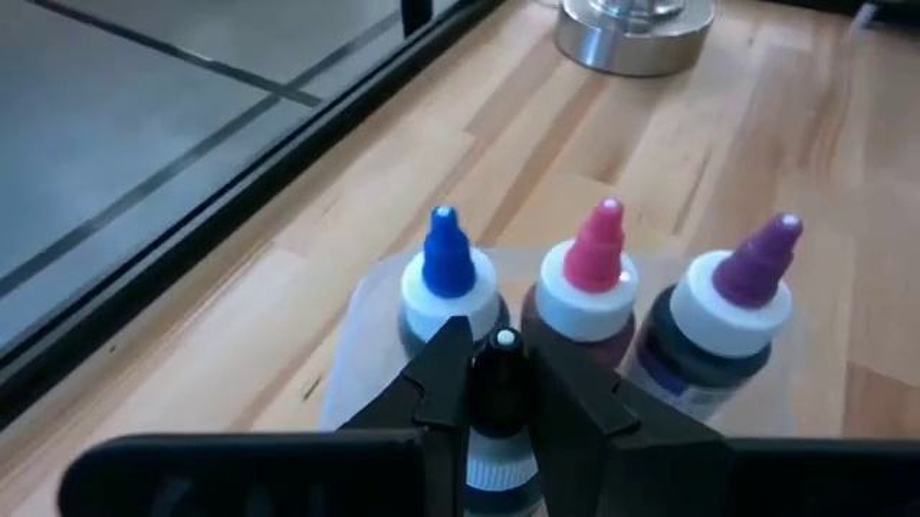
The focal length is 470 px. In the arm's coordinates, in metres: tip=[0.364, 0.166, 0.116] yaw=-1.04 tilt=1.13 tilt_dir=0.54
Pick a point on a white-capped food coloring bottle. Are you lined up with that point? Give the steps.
White-capped food coloring bottle: at (500, 381)
Spot straight below the gripper: (506, 344)
Gap right in the image: about -0.001 m
Gap up in the image: about -0.014 m
Image right, in the arm's axes = (cos(yaw), sin(yaw)) = (cos(-1.04), sin(-1.04)) = (0.506, -0.862)
Image up, in the arm's axes = (-sin(yaw), cos(yaw)) = (0.862, 0.506)
Move = gap right * image right + gap up * image up = -0.001 * (0.506, -0.862) + (-0.014) * (0.862, 0.506) = (-0.013, -0.006) m
New position = tip + move = (0.364, 0.166) + (-0.013, -0.006) = (0.351, 0.160) m
Length of the move = sqrt((-0.013)^2 + (-0.006)^2) = 0.014 m
Lined up (within 0.02 m)? 0.014 < 0.02, so yes
